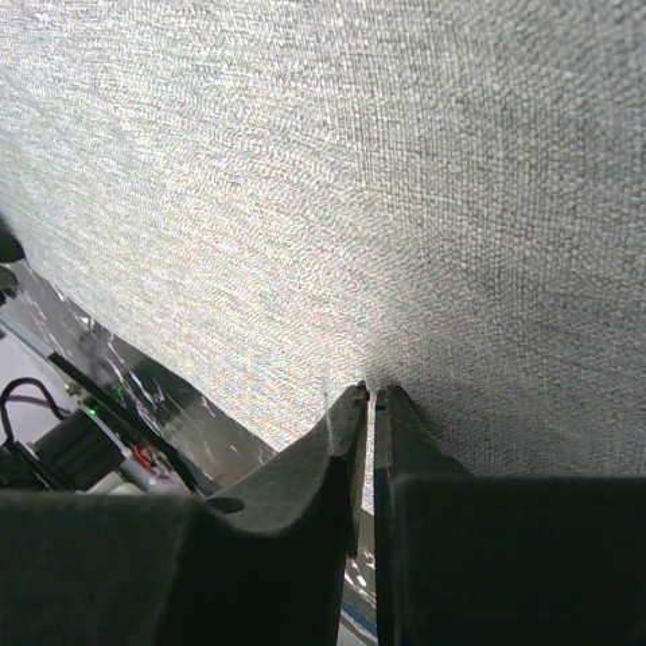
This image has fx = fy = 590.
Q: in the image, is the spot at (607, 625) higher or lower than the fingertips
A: lower
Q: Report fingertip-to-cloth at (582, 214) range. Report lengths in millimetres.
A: 81 millimeters
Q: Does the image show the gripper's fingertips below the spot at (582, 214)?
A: yes
